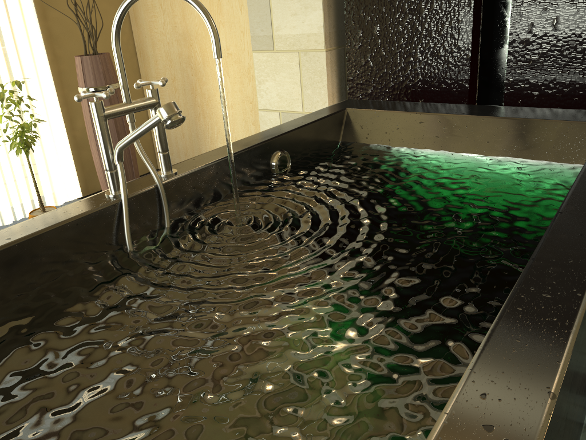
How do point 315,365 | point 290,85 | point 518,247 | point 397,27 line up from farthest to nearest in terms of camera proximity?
point 290,85
point 397,27
point 518,247
point 315,365

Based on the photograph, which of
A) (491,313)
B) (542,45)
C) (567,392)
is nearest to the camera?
(567,392)

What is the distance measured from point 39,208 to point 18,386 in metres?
2.16

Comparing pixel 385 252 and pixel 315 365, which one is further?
pixel 385 252

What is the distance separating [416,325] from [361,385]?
18 cm

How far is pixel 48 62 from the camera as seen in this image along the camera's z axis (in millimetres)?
3184

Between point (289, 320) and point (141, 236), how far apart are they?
552mm

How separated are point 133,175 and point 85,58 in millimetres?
671

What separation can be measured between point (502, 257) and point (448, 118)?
0.84 m

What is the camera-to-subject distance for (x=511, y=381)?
0.55 m

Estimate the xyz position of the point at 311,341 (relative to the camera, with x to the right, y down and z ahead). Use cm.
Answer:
(3, 21, 83)

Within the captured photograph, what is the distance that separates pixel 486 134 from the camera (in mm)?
1675

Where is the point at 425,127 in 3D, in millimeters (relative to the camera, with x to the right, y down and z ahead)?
(469, -300, 1795)

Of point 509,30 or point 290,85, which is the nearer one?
point 509,30

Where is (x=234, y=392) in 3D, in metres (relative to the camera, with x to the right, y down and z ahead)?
(-0.08, 0.26, 0.74)

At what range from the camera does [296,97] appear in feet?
8.64

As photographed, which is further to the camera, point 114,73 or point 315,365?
point 114,73

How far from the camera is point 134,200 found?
124cm

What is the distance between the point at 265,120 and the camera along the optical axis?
2.81m

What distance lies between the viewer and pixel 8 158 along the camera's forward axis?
3087mm

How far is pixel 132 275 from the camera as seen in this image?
1.08m

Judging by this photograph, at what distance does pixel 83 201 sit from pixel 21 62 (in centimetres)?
233

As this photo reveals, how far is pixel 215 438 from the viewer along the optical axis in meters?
0.66
